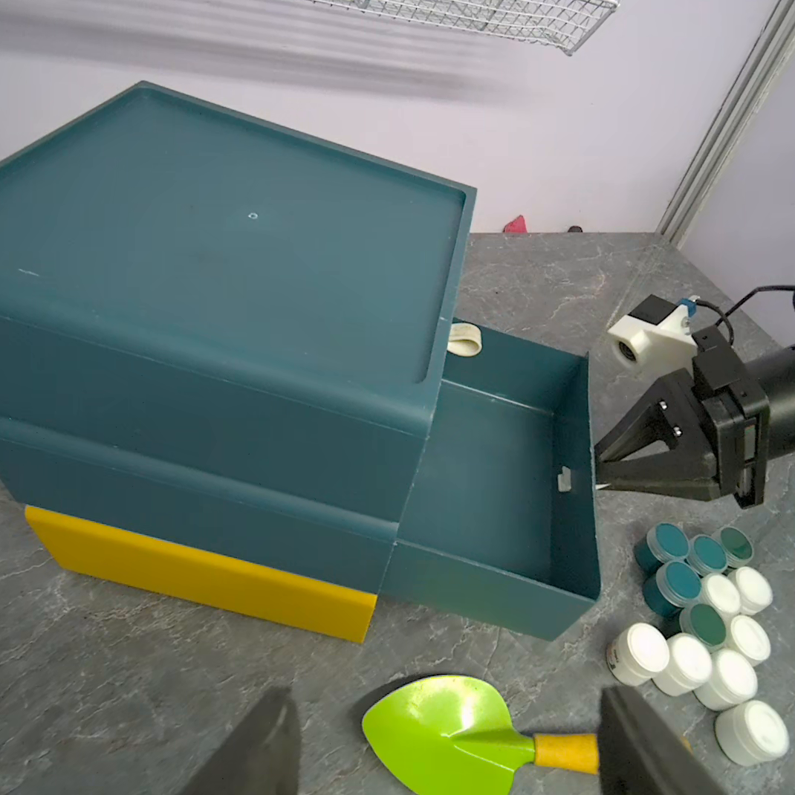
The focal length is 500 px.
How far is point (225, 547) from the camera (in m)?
0.277
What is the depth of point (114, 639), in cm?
31.1
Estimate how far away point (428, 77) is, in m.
0.588
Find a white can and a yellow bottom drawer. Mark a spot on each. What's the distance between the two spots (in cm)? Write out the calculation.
White can: pixel (751, 730), depth ~ 34.4 cm
Yellow bottom drawer: pixel (102, 551), depth ~ 28.5 cm
Difference in the image plane ~ 42.6 cm
Depth difference = 34.4 - 28.5 = 5.9 cm
Total distance = sqrt(difference in the image plane**2 + depth difference**2) = sqrt(42.6**2 + 5.9**2) = 43.0 cm
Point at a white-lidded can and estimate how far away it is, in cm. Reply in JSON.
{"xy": [682, 678], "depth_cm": 36.0}
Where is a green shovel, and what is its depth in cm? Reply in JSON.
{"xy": [439, 730], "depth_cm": 31.9}
